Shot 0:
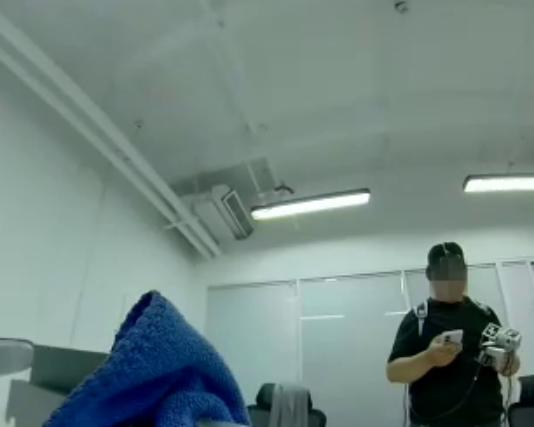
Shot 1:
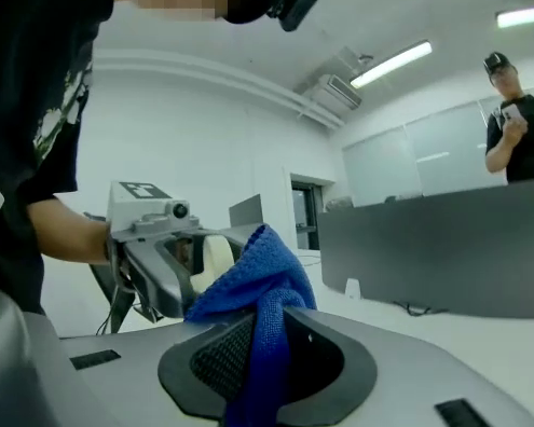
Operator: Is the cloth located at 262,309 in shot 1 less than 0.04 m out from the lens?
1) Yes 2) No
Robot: 2
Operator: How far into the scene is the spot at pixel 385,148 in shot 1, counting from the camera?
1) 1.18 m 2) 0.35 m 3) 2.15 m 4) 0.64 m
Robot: 3
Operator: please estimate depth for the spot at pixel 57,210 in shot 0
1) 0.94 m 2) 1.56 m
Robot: 2
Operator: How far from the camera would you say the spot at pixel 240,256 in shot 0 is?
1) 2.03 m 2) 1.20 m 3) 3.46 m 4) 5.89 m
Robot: 3
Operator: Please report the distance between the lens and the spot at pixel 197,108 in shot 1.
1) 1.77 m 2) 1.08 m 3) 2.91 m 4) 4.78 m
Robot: 1
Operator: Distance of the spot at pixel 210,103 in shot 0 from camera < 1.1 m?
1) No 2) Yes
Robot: 1
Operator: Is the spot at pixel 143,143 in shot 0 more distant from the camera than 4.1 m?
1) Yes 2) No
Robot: 2
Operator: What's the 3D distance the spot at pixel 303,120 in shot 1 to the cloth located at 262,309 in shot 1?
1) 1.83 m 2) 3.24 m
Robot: 2
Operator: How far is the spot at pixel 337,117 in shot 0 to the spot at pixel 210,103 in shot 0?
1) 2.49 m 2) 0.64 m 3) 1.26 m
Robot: 3
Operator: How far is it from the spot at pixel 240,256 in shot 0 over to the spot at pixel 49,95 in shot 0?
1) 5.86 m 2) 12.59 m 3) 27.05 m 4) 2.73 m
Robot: 4
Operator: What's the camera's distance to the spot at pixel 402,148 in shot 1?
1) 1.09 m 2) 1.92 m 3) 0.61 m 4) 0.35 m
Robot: 2
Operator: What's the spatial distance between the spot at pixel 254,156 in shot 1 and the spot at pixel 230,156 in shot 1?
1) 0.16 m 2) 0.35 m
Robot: 2
